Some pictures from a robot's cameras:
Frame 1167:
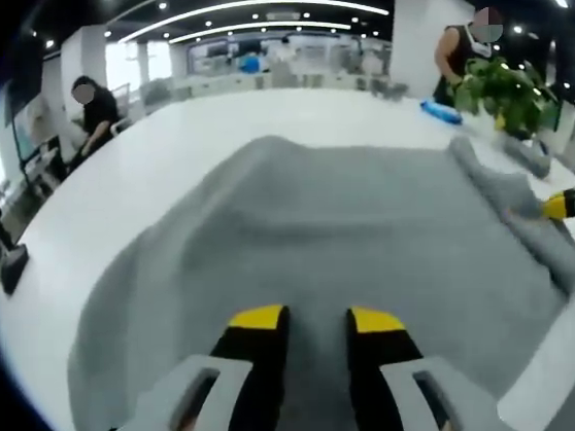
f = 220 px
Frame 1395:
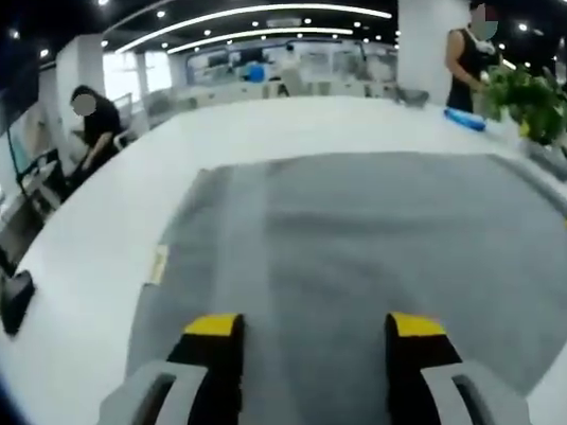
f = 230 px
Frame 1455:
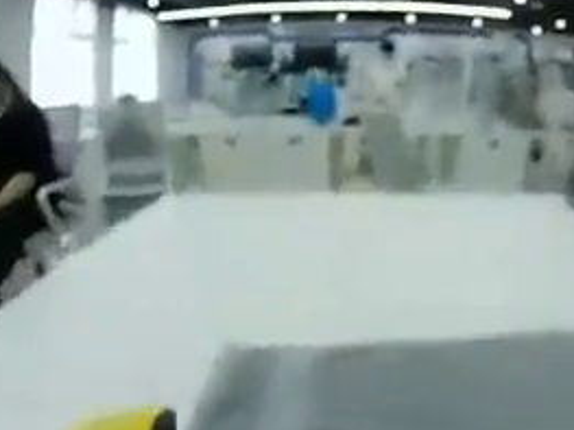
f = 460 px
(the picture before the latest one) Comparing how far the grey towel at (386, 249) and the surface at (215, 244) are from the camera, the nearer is the grey towel at (386, 249).
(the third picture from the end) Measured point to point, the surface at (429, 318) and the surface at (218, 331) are 0.14 m apart.
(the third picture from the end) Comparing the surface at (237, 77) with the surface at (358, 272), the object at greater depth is the surface at (237, 77).
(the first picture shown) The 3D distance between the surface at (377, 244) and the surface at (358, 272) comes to 0.04 m.
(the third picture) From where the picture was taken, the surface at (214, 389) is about 0.43 m away.
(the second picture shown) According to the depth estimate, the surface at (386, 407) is 0.08 m from the camera.
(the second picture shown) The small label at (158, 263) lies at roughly 0.19 m from the camera.
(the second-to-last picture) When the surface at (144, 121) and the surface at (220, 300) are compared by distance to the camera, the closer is the surface at (220, 300).
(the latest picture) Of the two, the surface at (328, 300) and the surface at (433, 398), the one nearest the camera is the surface at (433, 398).
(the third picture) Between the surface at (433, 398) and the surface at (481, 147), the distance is 2.46 m.
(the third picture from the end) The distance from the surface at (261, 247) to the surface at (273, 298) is 0.05 m.
